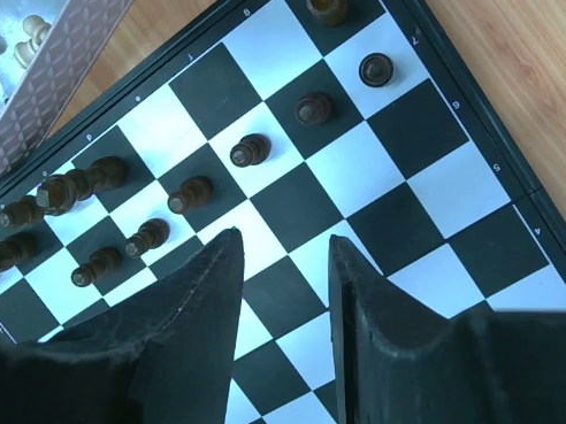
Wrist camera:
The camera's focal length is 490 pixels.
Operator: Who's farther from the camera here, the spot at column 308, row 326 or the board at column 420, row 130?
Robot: the spot at column 308, row 326
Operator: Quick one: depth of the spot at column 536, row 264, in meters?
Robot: roughly 0.237 meters
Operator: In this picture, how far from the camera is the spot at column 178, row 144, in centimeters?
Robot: roughly 25.4 centimeters
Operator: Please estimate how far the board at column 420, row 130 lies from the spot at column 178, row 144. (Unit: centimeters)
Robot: roughly 12.1 centimeters
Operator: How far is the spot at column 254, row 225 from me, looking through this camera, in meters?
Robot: roughly 0.258 meters
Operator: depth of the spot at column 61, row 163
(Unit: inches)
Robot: roughly 10.6 inches
